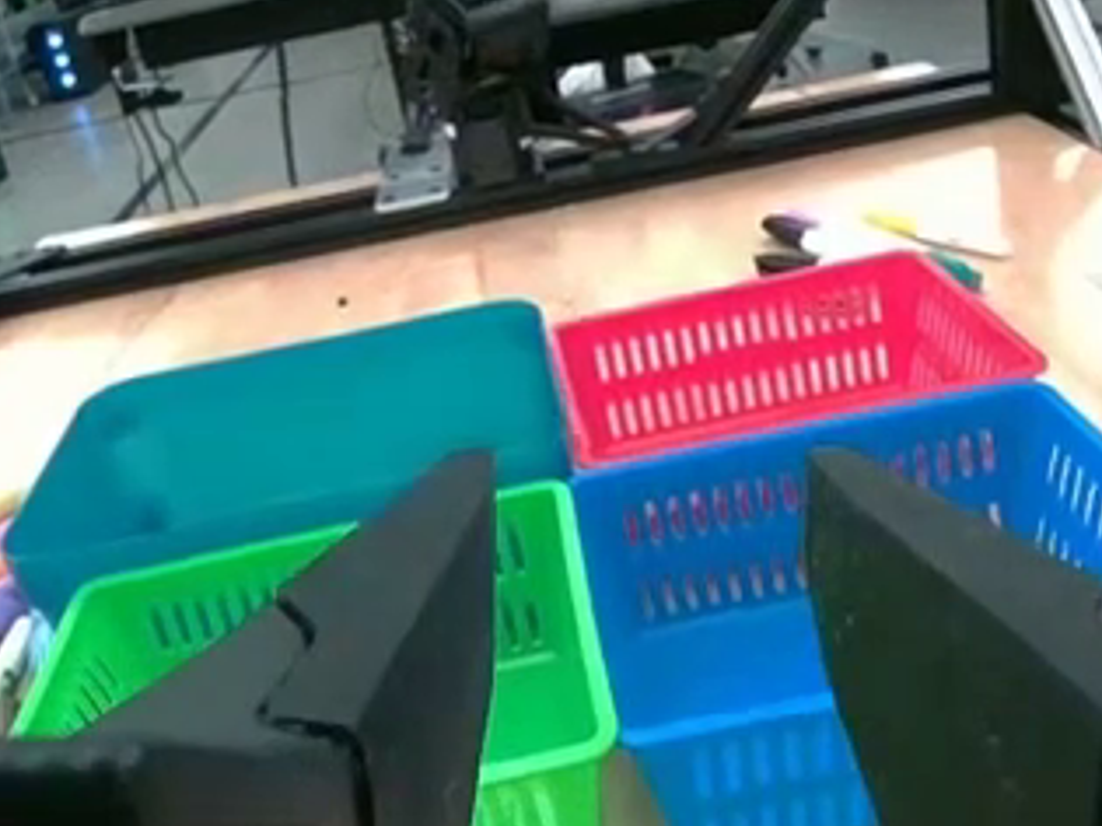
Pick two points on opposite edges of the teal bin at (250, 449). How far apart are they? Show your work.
Real size ≈ 20.3 cm
Edge pixels: (15, 522), (554, 371)
Size in pixels = √((554 - 15)² + (522 - 371)²) = 560 px
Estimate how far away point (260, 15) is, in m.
1.098
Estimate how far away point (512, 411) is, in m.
0.462
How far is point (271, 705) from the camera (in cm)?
6.1
